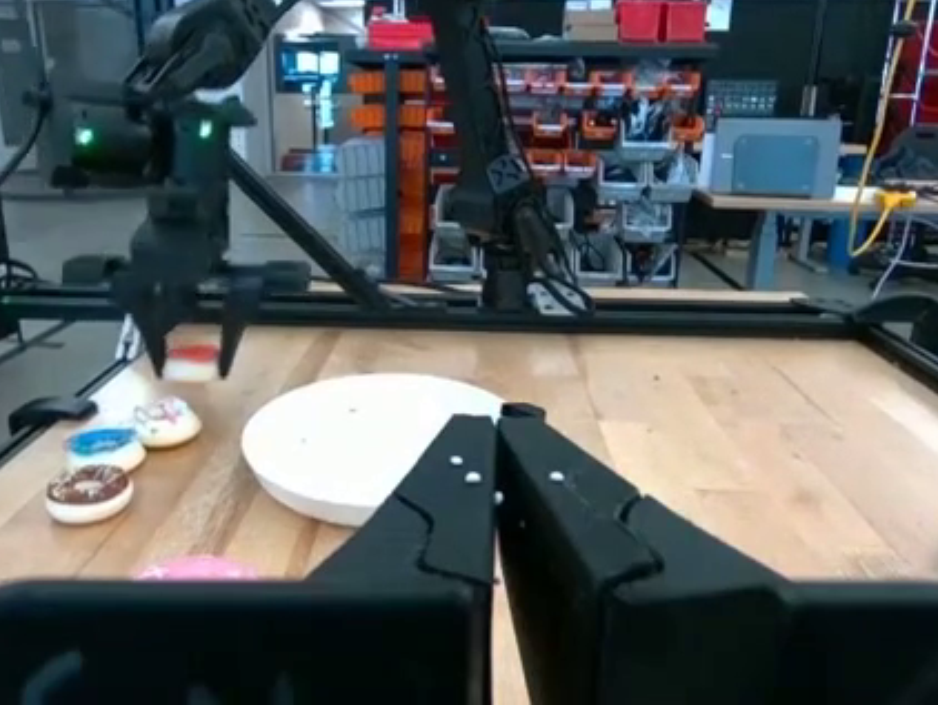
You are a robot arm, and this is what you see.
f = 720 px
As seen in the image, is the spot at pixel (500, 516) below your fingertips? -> Yes
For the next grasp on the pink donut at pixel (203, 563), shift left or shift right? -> Left
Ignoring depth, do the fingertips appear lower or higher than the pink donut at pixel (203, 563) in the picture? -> Higher
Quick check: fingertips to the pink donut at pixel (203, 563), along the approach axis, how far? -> 190 mm
